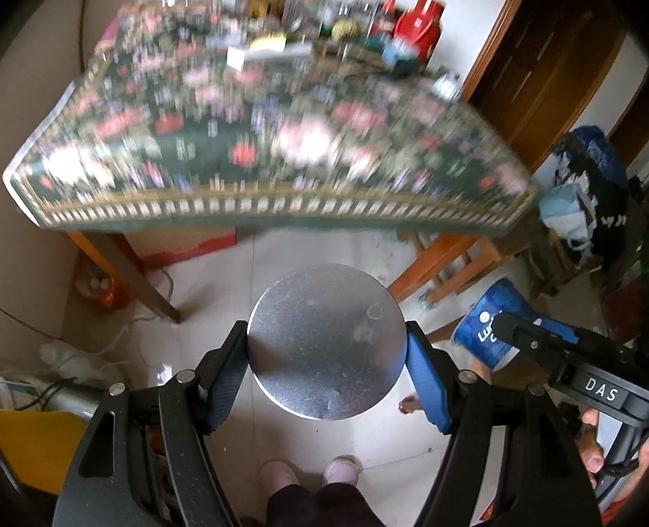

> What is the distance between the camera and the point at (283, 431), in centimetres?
66.7 cm
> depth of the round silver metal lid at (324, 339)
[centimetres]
10.2 cm
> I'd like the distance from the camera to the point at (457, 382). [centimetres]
6.9 cm
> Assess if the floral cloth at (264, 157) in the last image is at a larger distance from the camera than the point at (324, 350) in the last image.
yep
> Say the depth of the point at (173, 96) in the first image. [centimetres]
20.2 cm
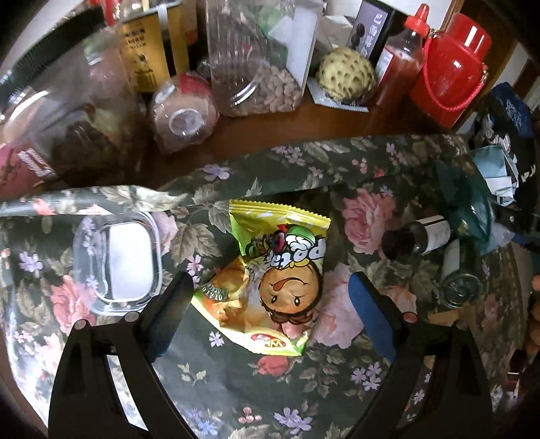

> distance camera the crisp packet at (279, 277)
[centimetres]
10.9 cm
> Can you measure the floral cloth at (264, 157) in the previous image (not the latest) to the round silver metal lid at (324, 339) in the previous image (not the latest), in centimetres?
16.2 cm
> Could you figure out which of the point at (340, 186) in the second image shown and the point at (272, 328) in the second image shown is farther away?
the point at (340, 186) in the second image shown
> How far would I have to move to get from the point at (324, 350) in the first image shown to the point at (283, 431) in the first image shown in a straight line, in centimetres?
75.7 cm
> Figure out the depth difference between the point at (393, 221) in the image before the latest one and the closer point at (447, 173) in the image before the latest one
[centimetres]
6.9 cm
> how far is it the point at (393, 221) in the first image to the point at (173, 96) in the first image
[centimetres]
29.9 cm
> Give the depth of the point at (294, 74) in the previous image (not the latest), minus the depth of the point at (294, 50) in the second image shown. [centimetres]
11.0 cm
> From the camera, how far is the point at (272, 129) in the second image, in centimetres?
17.3 cm
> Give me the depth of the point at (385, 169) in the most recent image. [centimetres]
16.0 cm
